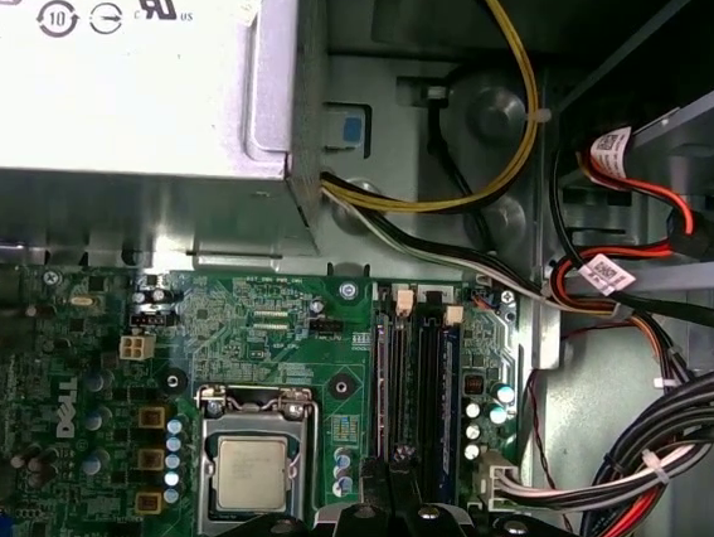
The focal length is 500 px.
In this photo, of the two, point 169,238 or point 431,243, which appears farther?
point 431,243

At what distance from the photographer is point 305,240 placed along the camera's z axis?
16.7cm

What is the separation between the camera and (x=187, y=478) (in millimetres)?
214

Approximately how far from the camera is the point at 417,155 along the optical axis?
242mm

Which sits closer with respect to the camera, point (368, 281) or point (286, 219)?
point (286, 219)

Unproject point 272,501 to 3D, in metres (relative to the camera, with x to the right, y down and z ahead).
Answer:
(-0.037, 0.101, 0.214)

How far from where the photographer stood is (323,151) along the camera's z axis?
237mm

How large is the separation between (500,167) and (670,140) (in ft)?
0.277

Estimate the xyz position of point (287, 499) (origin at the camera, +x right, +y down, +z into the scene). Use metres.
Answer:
(-0.030, 0.101, 0.214)

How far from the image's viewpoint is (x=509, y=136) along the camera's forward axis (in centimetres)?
24.3

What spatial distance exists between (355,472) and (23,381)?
0.153 m

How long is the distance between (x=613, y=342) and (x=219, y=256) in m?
0.194

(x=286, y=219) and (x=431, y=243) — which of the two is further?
(x=431, y=243)

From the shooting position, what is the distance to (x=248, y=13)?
0.285 feet

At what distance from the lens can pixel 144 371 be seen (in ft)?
0.721

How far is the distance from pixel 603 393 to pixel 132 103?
9.46 inches

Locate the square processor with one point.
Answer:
(251,469)

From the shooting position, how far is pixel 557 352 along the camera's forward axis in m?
0.233

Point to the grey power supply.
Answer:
(107, 76)
